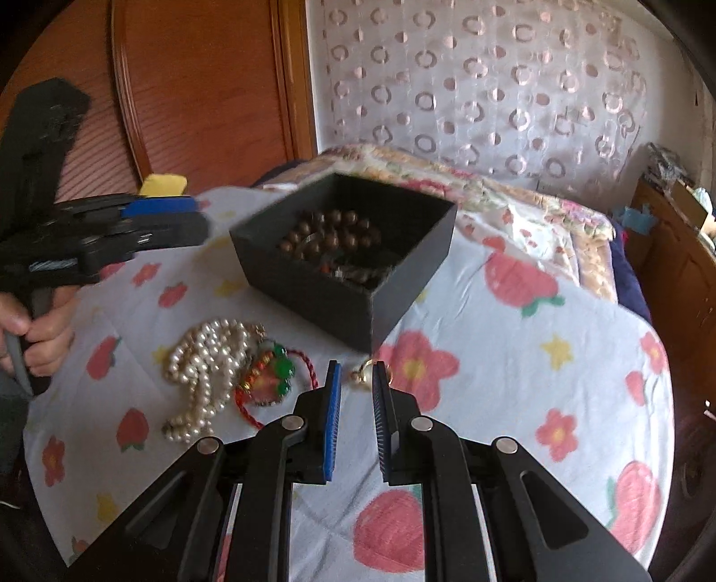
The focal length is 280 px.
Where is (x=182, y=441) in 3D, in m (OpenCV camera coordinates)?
(-0.110, 0.088, 0.132)

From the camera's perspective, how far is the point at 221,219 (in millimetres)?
321

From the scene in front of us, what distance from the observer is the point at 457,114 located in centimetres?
143.1

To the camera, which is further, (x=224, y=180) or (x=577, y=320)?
(x=224, y=180)

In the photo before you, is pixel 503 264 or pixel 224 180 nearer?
pixel 503 264

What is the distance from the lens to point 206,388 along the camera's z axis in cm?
14.8

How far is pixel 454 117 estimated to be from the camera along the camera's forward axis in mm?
1456

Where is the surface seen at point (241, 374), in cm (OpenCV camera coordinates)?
(-7.5, 4.7, 16.4)

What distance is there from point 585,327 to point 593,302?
0.043 meters

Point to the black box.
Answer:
(345, 255)

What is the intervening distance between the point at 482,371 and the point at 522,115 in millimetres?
1880

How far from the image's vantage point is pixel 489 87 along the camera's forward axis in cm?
119.1

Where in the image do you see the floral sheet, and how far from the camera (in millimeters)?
(515,358), 165 millimeters

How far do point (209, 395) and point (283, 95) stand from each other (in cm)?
128.7

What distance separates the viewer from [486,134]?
1.432 m

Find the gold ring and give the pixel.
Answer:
(361,374)

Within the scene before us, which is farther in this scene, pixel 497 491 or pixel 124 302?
pixel 124 302

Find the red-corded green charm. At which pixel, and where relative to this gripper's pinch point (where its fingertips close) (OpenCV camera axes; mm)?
(269,376), offset (-57, 11, 37)

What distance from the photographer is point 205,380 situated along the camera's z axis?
0.499ft

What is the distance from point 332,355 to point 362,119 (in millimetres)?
2125

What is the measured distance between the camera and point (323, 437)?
0.075 m
